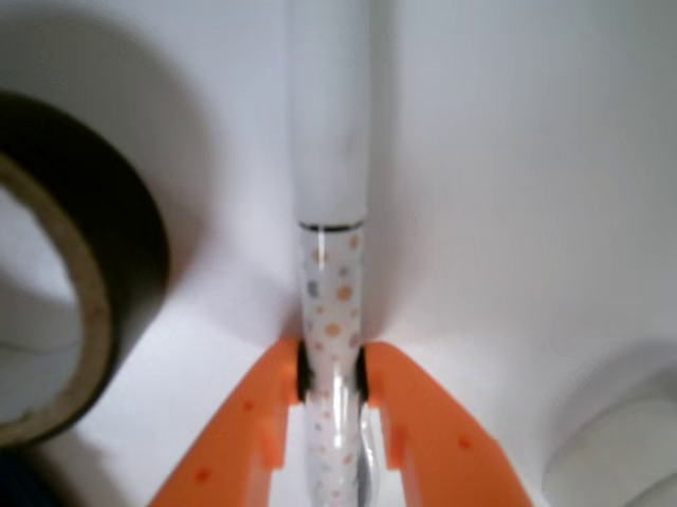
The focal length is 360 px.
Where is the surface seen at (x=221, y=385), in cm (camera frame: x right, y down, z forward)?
(-2.5, 2.4, 7.0)

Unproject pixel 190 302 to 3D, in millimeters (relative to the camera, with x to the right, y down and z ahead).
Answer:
(-27, 7, 62)

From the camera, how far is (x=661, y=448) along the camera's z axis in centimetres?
7.8

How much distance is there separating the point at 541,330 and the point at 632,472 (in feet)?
0.13

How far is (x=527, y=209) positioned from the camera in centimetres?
6.2

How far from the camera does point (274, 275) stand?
0.06m

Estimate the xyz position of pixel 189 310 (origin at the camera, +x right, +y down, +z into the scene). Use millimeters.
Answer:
(-28, 9, 62)

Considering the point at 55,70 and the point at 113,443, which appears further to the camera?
the point at 113,443

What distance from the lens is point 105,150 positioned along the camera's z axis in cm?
5.0

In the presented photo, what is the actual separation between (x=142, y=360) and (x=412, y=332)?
0.164 feet

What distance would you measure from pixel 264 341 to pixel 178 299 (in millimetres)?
17

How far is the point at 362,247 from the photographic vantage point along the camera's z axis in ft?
0.20

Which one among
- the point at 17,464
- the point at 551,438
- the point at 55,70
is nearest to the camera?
the point at 55,70

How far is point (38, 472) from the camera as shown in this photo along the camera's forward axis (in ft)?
0.24

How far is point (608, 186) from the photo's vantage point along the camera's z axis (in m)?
0.06

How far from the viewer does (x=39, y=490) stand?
0.229ft

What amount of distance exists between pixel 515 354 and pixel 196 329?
0.06 m

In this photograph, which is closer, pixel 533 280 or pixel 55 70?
pixel 55 70

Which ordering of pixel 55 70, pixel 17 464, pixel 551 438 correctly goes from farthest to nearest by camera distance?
pixel 551 438
pixel 17 464
pixel 55 70

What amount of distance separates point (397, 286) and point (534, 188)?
2.8cm

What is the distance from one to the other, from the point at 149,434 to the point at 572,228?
0.09 meters

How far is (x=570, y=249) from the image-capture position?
6.7 cm
